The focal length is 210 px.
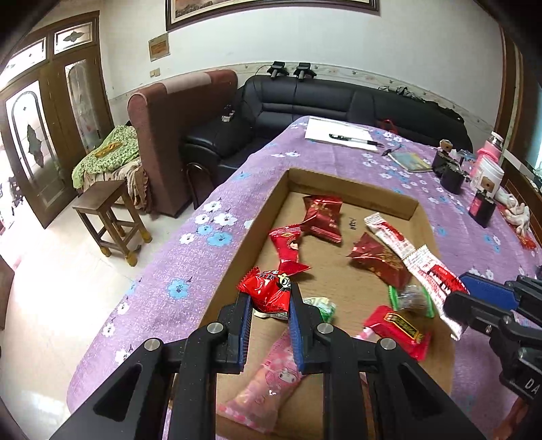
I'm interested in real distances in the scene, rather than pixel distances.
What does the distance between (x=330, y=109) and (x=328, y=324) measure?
1.475 meters

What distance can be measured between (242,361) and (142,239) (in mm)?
1476

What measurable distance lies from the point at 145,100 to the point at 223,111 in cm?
69.9

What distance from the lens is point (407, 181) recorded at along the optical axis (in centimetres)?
34.5

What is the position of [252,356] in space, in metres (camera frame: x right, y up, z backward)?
(-0.013, -0.101, -0.148)

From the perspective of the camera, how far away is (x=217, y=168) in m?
1.164

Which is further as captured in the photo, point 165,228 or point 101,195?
point 165,228

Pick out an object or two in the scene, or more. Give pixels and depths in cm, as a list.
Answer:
- pale pink wrapper (264, 382): 11.6 cm
- dark red pack (322, 216): 22.8 cm

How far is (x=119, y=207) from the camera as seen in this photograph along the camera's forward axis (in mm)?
1489

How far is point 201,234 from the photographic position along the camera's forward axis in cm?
23.6

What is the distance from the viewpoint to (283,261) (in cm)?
19.3

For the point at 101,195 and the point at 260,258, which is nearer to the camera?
the point at 260,258

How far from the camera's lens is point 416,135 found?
3.494 ft

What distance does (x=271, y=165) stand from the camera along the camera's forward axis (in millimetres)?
349

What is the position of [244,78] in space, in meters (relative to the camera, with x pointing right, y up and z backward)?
(-0.203, 1.341, -1.424)

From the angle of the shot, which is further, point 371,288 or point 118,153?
point 118,153

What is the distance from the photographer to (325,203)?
25.2cm

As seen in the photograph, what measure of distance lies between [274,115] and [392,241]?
138.4 cm
